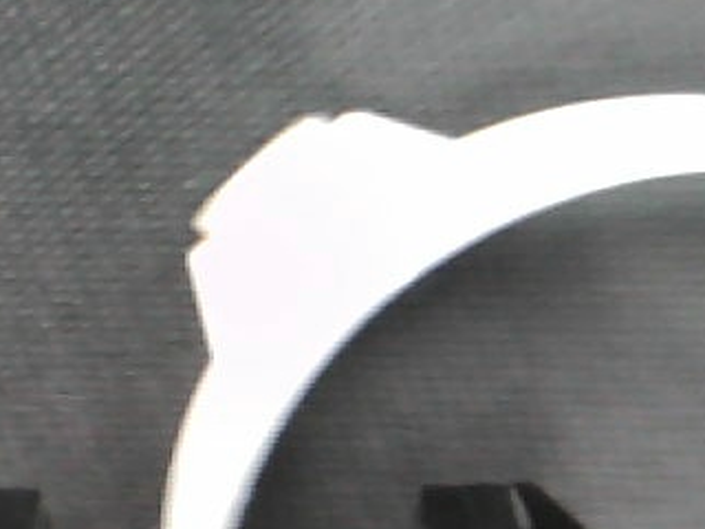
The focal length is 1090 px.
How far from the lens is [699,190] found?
12.3 centimetres

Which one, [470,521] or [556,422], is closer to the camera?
[470,521]

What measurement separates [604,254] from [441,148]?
26 mm

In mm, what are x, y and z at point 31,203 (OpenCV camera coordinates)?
(-34, -6, 111)

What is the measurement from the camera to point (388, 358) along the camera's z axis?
12.5 cm

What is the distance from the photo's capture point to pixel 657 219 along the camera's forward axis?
0.405 ft

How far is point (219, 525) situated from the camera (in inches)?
4.47

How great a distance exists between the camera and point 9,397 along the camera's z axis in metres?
0.113

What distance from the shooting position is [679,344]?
0.413 feet

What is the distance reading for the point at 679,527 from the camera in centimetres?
13.2

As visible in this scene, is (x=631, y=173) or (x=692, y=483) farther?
(x=692, y=483)

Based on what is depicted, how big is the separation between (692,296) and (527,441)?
24 millimetres

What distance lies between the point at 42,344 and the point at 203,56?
35 millimetres

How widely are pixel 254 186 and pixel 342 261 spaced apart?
0.54 inches

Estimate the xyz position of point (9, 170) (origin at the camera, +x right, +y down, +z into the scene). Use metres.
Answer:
(-0.036, -0.010, 0.111)

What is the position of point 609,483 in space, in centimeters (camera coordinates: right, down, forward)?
(2.9, 2.5, 13.0)

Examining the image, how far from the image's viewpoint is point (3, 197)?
0.111 meters

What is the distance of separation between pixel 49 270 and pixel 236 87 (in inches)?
1.08

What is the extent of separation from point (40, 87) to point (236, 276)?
2.8 cm

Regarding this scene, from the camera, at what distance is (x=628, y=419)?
0.419ft
